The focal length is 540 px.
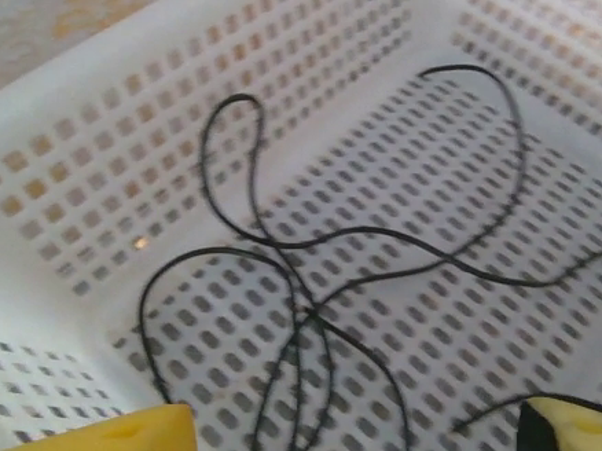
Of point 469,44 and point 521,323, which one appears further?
point 469,44

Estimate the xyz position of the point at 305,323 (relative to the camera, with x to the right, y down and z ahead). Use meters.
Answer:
(0.003, 0.046, 0.255)

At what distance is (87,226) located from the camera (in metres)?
0.233

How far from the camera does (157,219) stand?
261mm

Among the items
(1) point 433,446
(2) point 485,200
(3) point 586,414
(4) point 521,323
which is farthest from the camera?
(2) point 485,200

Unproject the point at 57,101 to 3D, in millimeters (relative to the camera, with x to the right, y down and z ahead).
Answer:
(-85, -43, 196)

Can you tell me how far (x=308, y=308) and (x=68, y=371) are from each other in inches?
4.11

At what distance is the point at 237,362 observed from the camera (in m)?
0.247

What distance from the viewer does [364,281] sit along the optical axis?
26.7cm

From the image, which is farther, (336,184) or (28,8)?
(336,184)

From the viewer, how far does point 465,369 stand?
24.8 cm

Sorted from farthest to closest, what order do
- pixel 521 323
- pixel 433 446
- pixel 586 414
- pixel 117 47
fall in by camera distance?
pixel 521 323 → pixel 433 446 → pixel 117 47 → pixel 586 414

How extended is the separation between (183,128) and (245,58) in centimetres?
4.3

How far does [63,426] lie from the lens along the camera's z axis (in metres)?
0.175

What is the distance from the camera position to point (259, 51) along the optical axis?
0.840 feet

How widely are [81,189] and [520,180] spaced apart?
229 mm

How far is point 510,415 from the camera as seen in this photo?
0.237 m

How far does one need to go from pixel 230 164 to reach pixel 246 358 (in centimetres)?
9.7

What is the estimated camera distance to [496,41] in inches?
12.76

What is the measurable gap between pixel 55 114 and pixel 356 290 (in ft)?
0.495

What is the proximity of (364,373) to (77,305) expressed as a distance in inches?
5.20

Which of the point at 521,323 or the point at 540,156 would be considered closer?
the point at 521,323

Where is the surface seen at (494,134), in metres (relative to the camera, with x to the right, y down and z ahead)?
(0.118, -0.056, 0.321)
